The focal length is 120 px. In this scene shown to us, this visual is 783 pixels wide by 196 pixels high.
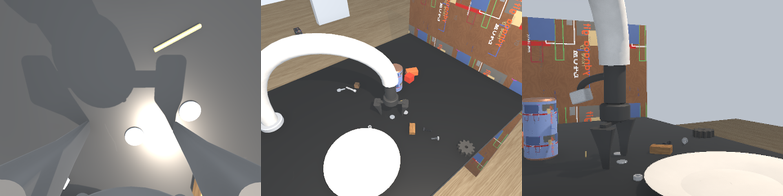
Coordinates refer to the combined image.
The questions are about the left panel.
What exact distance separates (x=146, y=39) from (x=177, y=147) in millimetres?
114

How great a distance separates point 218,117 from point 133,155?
0.317 feet

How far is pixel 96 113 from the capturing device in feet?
0.40

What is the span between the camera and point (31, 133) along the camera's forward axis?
0.13m

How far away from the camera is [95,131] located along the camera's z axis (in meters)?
0.13

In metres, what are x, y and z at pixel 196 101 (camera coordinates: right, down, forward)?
(0.064, 0.004, 0.119)

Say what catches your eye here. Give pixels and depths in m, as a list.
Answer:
- coin [134,136]: 0.128 m

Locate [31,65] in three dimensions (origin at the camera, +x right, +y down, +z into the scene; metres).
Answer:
(-0.088, -0.029, 0.110)

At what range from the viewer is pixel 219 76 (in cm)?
11.2

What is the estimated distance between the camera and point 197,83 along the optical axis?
0.11m

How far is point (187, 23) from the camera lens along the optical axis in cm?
10.0

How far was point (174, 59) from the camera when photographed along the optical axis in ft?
0.35

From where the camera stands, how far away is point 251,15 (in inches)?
3.89
